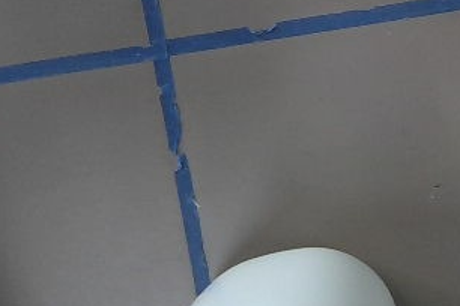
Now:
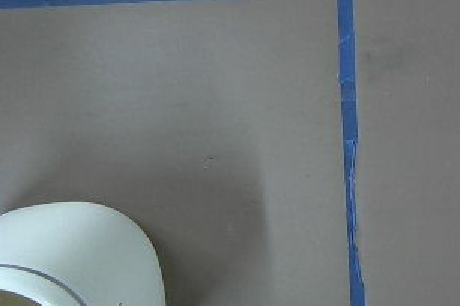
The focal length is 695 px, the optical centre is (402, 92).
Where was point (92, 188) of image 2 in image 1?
[314, 232]
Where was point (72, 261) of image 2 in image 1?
out of view
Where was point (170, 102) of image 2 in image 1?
[391, 131]
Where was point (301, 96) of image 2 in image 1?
out of view
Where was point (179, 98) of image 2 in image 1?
[400, 125]
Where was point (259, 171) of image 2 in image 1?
out of view
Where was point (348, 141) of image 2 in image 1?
out of view
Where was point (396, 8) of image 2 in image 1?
out of view
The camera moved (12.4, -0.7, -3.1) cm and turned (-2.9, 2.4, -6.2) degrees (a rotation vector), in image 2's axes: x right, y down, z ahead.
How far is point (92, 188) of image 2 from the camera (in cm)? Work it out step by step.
Match in image 1: (314, 232)
Lens distortion: small
With the camera's turn undone = (314, 232) rotated by (2.9, -2.4, 6.2) degrees = (272, 185)
Shift in x = 272 − 92 = 180 px
Pixels from centre = 272 − 402 = -130 px
Depth = (focal length × move right − pixels from centre × move ahead) / shift = (695 × 12.4 − (-130) × (-3.1)) / 180 = (8618 − 403) / 180 = 8215 / 180 = 45.6 cm
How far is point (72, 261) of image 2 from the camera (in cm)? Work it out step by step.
Match in image 1: out of view, so can't triangulate
Depth ≈ 37.0 cm
